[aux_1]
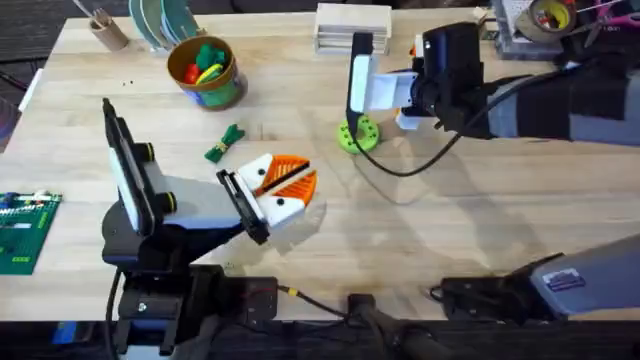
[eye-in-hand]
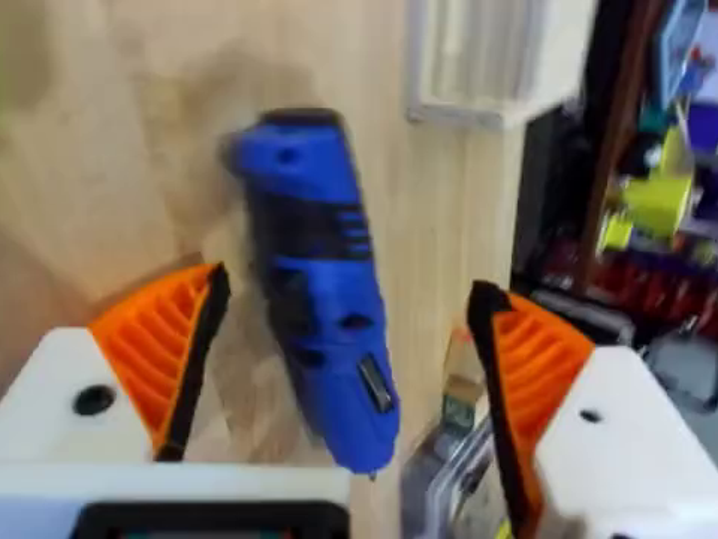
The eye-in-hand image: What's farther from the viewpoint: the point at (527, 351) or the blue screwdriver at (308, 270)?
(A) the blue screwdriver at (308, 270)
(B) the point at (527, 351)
(A)

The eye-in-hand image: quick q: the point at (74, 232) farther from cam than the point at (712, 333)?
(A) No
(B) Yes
(A)

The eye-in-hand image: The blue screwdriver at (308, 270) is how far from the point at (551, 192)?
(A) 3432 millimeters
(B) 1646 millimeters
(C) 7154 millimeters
(A)

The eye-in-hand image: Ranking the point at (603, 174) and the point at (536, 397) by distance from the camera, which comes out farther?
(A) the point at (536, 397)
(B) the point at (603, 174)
(B)

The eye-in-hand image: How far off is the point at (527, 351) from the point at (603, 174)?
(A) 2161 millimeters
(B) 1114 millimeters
(B)

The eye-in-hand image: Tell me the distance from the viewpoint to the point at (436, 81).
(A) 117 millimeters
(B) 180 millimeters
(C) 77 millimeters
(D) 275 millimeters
(D)

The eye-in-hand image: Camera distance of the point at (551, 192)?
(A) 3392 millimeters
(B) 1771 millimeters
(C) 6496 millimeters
(A)

